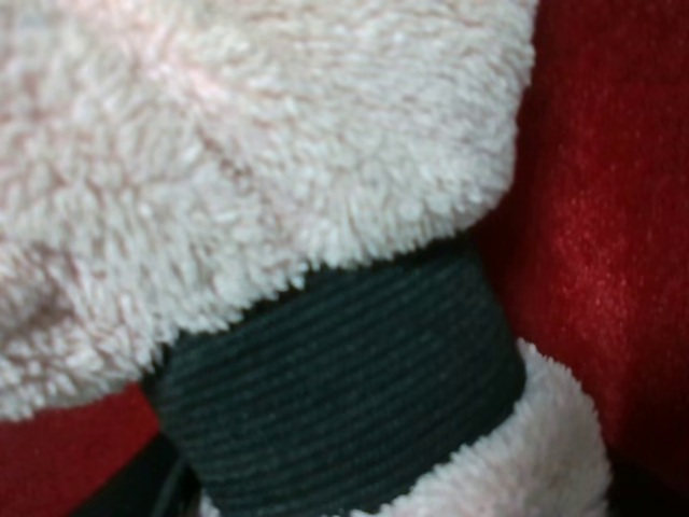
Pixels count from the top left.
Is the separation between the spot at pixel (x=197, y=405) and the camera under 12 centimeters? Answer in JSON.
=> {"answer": true}
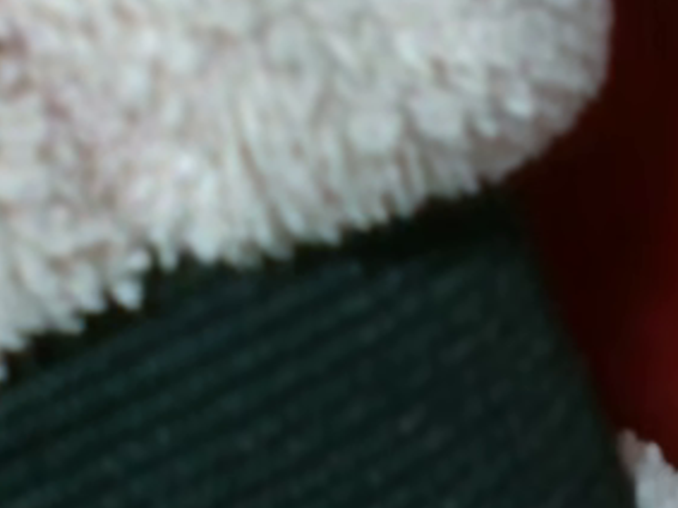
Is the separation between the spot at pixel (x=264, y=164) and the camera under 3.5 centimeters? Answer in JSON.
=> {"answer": false}
